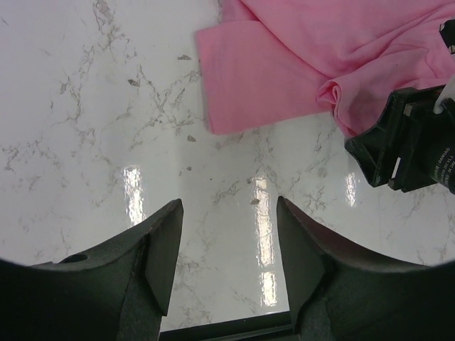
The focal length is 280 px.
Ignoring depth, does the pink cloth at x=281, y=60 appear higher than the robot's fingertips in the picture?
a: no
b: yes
b: yes
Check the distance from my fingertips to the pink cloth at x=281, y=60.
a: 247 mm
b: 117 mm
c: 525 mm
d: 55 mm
a: 247 mm
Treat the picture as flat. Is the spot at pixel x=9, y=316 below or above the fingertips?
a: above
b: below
b: below
